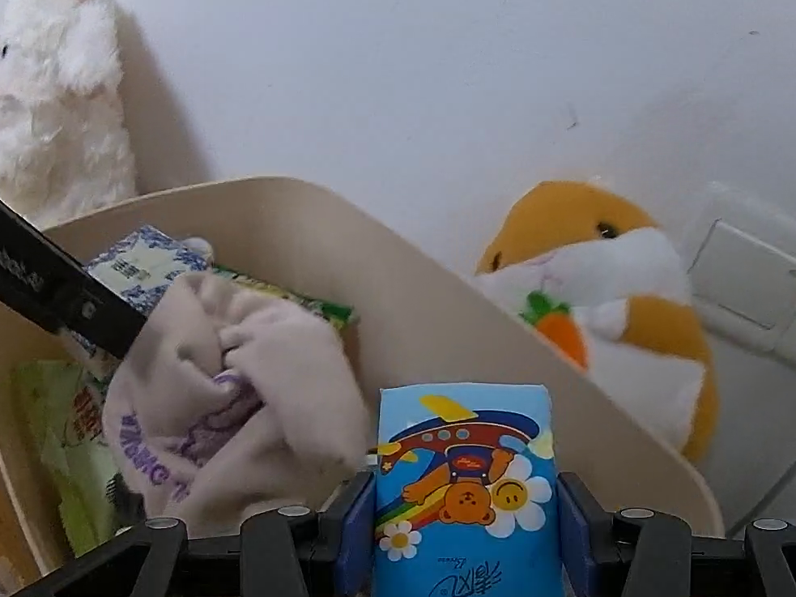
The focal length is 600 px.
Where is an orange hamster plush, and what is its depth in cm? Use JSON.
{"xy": [582, 263], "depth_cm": 28.4}
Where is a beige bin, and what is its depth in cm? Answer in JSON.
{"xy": [424, 325], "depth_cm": 29.4}
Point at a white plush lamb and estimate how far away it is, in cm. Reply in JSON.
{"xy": [47, 138], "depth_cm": 29.7}
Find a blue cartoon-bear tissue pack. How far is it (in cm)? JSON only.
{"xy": [465, 526], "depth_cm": 11.7}
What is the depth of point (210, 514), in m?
0.174
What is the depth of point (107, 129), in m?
0.347
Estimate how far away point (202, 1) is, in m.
0.335
